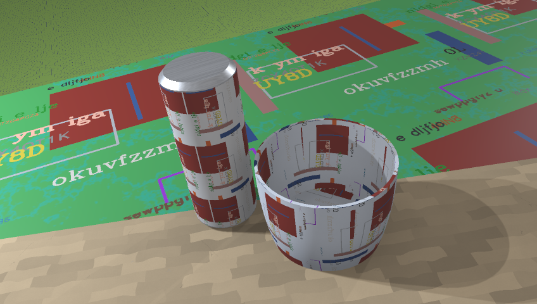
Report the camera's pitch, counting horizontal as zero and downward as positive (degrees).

37 degrees

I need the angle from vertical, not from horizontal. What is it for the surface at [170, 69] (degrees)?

90 degrees

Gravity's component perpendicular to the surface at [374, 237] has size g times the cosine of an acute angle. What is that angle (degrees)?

83 degrees

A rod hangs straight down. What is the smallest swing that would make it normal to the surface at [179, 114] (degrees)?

90 degrees

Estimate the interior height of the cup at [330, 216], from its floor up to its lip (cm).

7 centimeters

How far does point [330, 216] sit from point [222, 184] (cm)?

9 centimeters

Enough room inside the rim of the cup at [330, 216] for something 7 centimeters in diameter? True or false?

true

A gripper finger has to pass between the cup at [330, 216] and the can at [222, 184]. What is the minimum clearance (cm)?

1 centimeter

